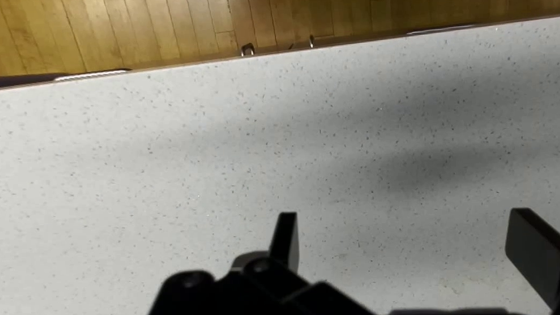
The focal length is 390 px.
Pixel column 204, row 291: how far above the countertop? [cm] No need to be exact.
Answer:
Its height is 30 centimetres.
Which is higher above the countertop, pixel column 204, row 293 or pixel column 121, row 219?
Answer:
Pixel column 204, row 293 is higher.
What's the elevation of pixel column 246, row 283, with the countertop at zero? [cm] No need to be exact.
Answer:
It's 29 centimetres up.
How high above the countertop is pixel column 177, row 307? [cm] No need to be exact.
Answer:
It's 31 centimetres up.
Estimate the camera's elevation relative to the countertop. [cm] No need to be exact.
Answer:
The camera is at 39 centimetres.
